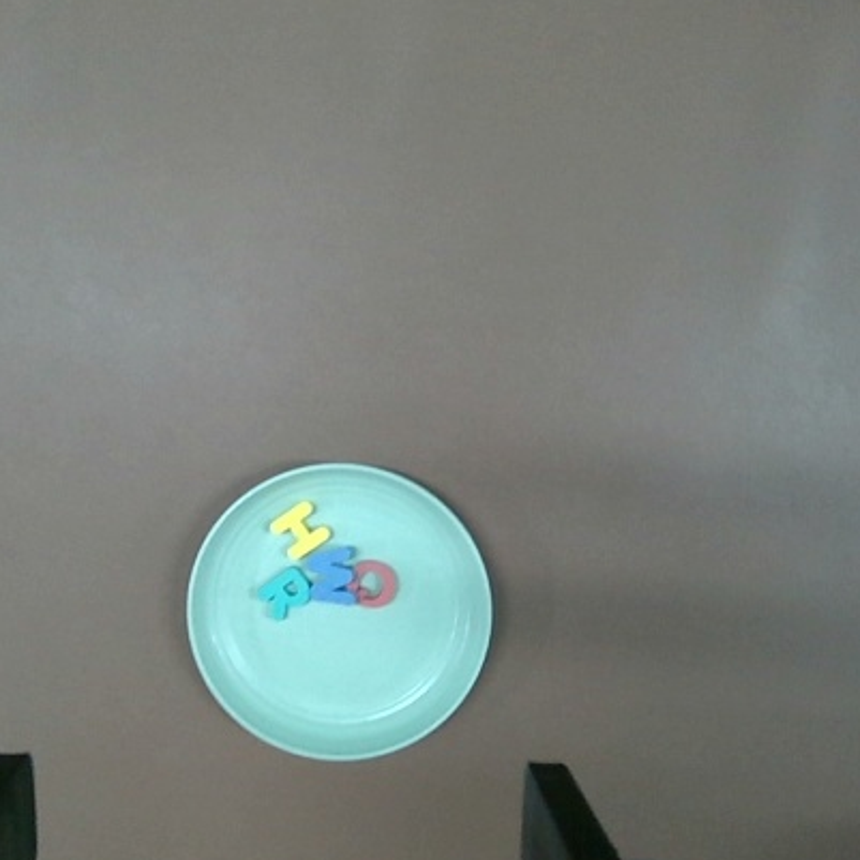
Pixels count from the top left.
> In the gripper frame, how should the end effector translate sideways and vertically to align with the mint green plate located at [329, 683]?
Right: 7 mm, down: 106 mm.
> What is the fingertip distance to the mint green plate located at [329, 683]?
412 mm.
